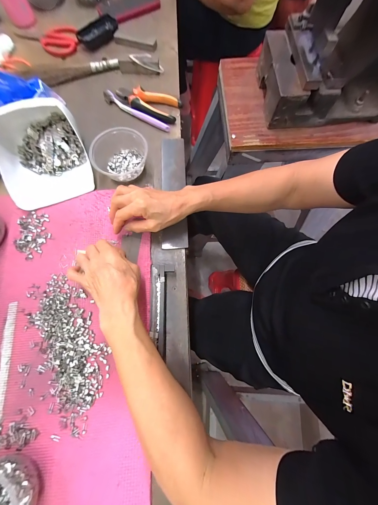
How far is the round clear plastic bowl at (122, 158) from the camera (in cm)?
39.1
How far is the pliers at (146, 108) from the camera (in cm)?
44.8
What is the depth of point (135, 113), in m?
0.44
